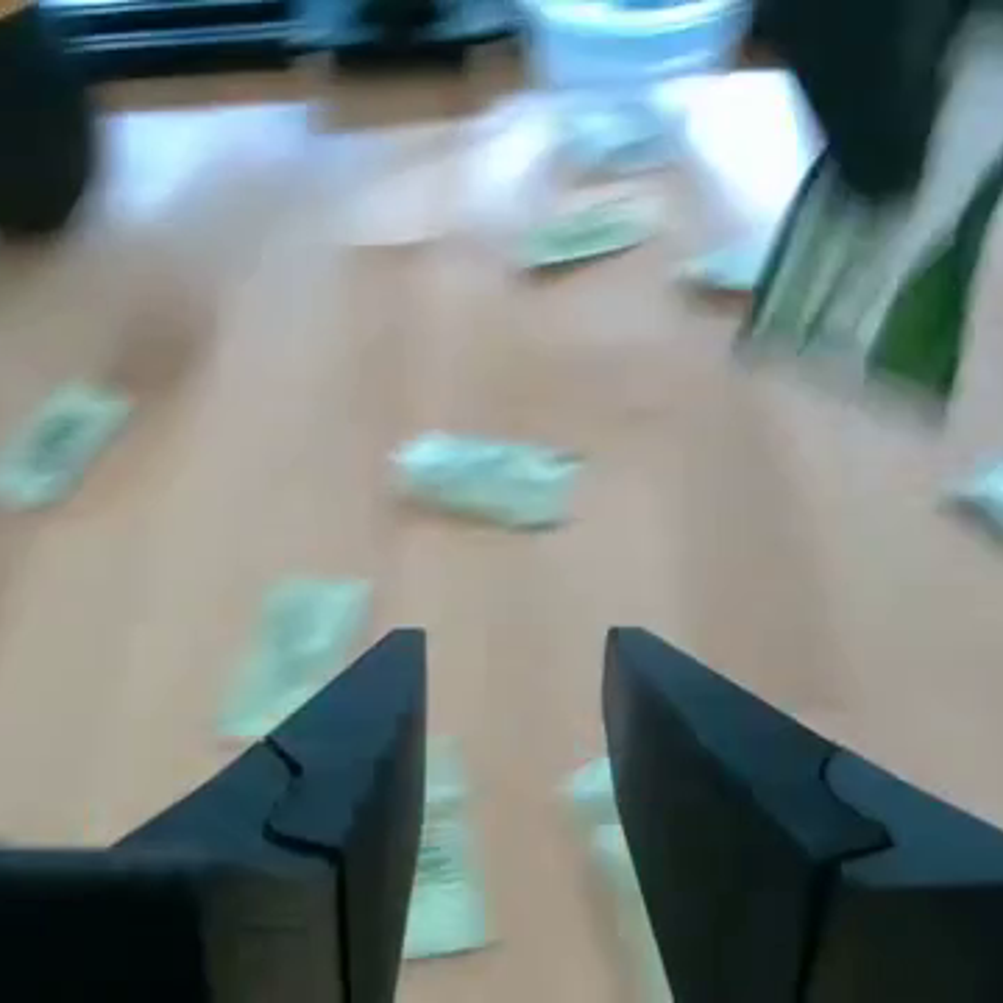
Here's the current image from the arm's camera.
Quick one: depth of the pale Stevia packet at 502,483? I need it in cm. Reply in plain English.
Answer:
The depth is 33.6 centimeters.
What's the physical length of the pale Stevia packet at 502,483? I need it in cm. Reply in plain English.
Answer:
6.6 centimeters, roughly.
